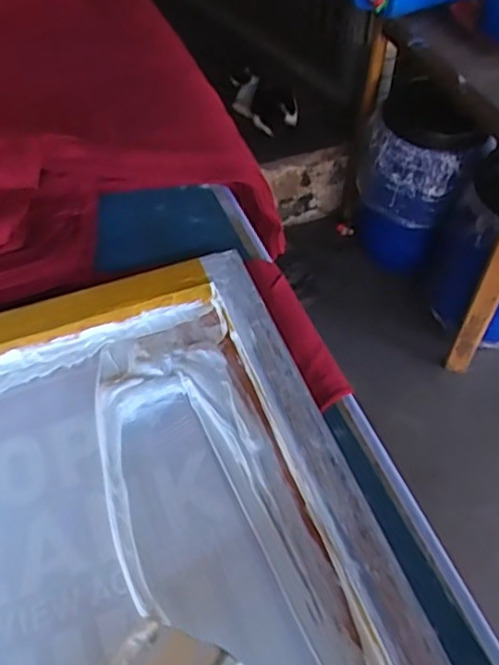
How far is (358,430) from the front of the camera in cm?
62.5

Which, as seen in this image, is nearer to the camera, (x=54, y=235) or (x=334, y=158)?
(x=54, y=235)

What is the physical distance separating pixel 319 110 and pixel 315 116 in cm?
4.2

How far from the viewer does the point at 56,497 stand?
57.3 cm

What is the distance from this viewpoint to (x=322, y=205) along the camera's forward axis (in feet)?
6.64

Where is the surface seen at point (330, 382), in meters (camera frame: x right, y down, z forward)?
(0.083, 0.051, 0.648)

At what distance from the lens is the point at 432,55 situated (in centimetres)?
131.8

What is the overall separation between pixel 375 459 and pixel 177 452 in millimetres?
187

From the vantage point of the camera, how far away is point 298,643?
50.0 cm

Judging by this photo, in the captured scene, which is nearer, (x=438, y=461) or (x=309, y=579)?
(x=309, y=579)

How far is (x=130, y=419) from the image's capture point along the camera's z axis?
0.61 m

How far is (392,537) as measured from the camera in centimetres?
52.7

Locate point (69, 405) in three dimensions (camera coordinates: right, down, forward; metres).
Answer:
(-0.174, 0.070, 0.628)

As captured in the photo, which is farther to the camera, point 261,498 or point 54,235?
point 54,235

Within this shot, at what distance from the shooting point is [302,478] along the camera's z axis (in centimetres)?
56.1

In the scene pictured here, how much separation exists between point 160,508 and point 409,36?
118.7 cm

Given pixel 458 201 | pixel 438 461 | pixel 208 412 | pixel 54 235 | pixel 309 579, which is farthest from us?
pixel 438 461

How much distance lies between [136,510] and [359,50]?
156.6 centimetres

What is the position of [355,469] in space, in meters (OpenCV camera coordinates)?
(0.093, 0.121, 0.560)

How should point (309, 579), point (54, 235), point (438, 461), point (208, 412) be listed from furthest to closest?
point (438, 461), point (54, 235), point (208, 412), point (309, 579)

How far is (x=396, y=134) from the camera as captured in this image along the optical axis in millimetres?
1577

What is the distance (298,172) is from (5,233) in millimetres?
1308

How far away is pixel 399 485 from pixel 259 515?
0.14m
